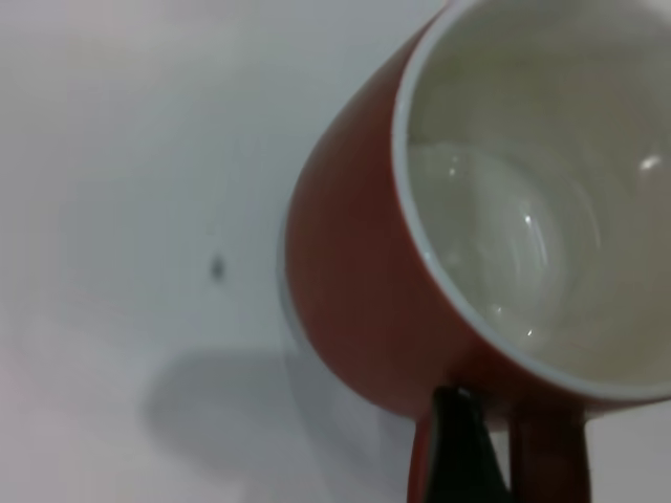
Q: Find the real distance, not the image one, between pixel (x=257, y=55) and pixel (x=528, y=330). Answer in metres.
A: 0.119 m.
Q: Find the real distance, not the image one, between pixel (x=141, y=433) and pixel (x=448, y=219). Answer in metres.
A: 0.108 m.
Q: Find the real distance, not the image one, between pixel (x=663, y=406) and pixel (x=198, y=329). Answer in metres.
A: 0.151 m.
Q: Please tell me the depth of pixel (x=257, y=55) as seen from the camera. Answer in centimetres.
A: 20.0 cm.
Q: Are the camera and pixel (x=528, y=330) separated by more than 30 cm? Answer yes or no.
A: No.
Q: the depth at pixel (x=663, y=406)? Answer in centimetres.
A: 21.0 cm.
